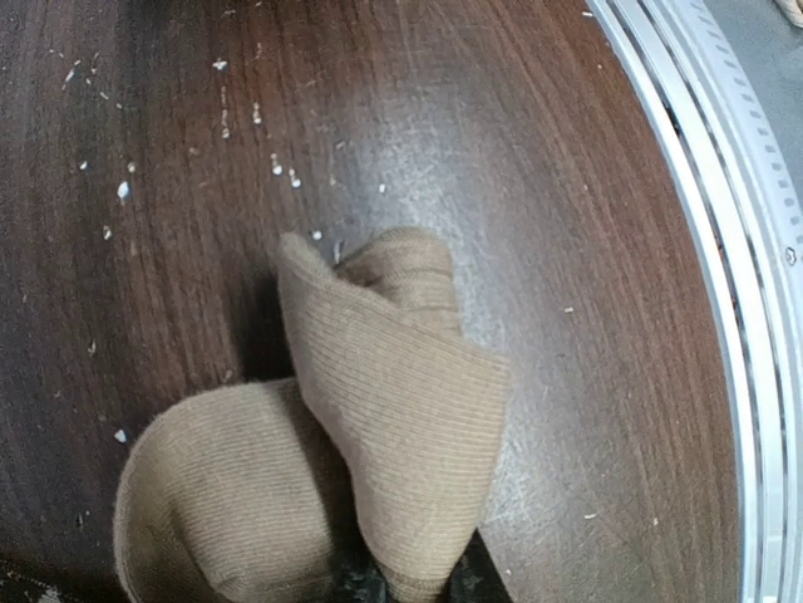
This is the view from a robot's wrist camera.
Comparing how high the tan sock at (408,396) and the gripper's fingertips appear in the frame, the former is higher.
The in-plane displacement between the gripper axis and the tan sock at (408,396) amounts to 0.2 cm left and 4.9 cm up.
